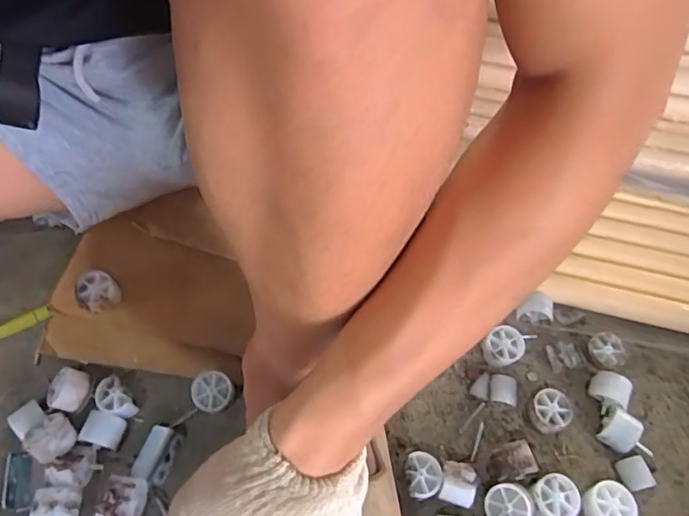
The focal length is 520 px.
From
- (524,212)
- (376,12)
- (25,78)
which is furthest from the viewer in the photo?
(25,78)

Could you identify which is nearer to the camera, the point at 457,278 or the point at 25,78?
the point at 457,278

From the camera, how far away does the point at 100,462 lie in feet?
1.460

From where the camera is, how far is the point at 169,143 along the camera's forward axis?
0.423 m

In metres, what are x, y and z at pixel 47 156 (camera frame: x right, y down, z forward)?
(-0.253, -0.087, 0.445)

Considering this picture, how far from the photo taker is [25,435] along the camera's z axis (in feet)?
1.411

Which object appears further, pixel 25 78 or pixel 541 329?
pixel 541 329

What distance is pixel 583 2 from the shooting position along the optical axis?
196 mm

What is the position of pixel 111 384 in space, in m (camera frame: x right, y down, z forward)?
(-0.203, 0.110, 0.457)

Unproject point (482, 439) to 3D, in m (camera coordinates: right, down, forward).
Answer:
(0.122, 0.161, 0.465)

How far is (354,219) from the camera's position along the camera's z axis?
0.659 feet

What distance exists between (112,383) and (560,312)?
1.403 ft

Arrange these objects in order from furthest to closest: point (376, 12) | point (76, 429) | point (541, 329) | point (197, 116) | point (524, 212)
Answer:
point (541, 329), point (76, 429), point (524, 212), point (197, 116), point (376, 12)

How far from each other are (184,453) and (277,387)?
0.535 ft

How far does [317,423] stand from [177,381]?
0.280m

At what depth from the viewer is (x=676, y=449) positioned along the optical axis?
0.464 metres

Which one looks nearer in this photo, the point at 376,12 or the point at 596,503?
the point at 376,12

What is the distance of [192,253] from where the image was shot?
52.3cm

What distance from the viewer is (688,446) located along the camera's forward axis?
464 millimetres

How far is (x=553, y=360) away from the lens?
49.5cm

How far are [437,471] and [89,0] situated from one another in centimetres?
41.6

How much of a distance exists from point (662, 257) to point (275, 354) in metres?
0.448

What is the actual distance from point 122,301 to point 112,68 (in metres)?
0.230
